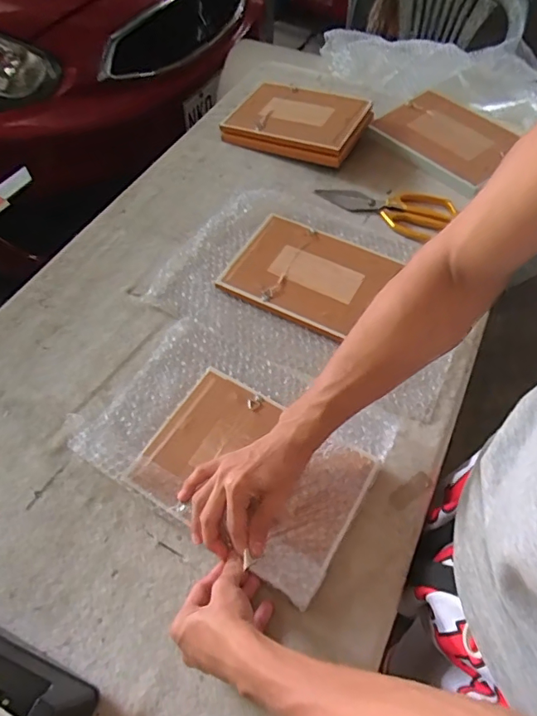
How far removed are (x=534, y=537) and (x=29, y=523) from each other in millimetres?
468

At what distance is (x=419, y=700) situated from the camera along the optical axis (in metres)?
0.26

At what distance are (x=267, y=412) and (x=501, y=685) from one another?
12.63 inches

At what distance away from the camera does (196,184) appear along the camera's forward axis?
802 mm

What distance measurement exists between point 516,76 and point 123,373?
1.13m

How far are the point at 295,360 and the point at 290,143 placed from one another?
44.2 cm

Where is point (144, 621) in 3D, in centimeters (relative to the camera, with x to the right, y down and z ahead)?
(-11.8, 25.0, 44.4)

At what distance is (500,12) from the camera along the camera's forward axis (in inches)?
49.32

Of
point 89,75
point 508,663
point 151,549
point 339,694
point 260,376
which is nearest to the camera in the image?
point 339,694

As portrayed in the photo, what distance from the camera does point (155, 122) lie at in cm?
128.1

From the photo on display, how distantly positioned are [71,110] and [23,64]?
137 mm

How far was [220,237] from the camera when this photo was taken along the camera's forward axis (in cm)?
72.3

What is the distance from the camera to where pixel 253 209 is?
0.75m

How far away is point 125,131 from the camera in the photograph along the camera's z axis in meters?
1.21

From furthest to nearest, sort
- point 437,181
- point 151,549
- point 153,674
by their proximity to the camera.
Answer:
point 437,181, point 151,549, point 153,674

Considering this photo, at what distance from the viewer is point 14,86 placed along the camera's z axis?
104.9cm

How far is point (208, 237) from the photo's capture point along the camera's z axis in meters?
0.72

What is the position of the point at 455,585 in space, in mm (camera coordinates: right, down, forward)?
(159, 194, 397)

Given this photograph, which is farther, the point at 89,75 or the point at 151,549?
the point at 89,75

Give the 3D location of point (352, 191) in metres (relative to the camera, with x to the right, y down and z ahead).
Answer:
(0.144, -0.285, 0.800)

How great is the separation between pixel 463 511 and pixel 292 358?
0.28 meters

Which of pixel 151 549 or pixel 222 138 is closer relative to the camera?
pixel 151 549

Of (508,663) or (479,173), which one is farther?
(479,173)
